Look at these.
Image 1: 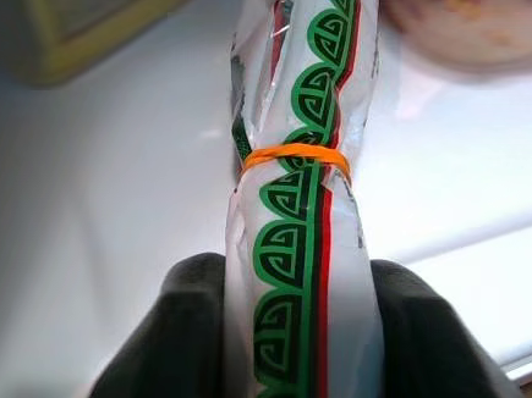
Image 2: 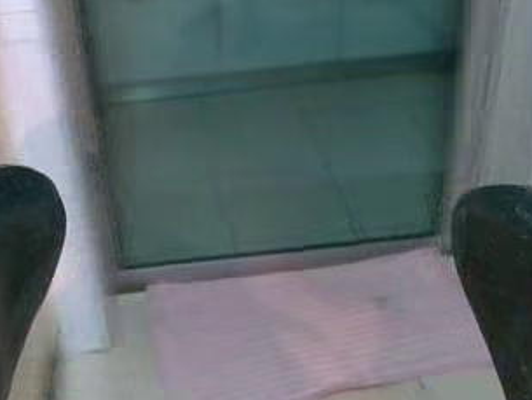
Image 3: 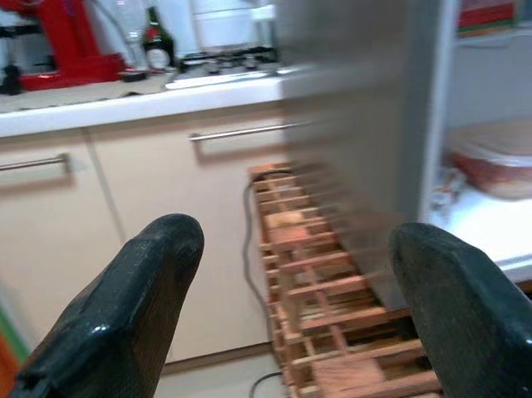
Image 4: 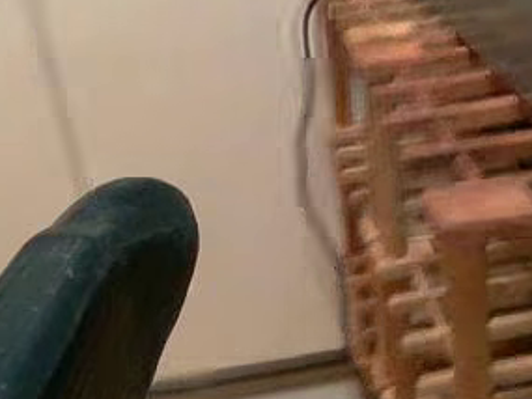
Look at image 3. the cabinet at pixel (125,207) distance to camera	26.4 in
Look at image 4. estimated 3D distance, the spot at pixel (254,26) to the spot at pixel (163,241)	28.7 in
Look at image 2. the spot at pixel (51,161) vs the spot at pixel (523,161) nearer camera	the spot at pixel (51,161)
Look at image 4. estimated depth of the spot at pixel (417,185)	16.7 in
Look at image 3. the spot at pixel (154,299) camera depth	2.6 in
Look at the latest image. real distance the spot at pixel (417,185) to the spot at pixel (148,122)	18.8 in
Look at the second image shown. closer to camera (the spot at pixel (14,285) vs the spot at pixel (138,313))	the spot at pixel (14,285)
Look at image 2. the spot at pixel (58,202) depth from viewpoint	3.9 in
